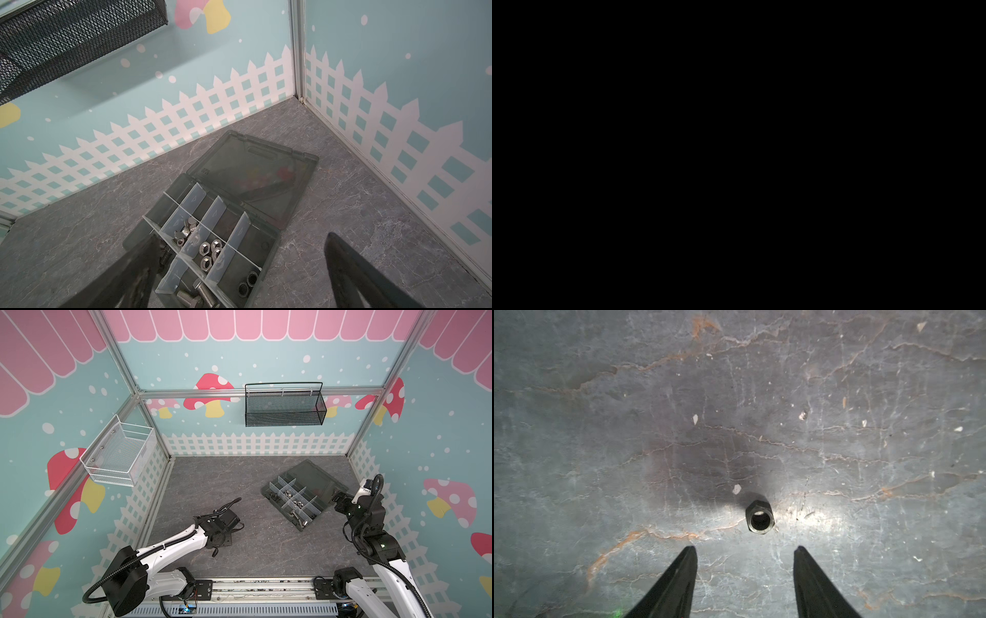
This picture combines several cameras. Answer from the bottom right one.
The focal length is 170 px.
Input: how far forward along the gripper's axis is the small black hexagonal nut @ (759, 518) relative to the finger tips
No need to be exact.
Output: Roughly 4 centimetres.
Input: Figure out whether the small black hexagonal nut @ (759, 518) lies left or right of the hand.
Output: Right.
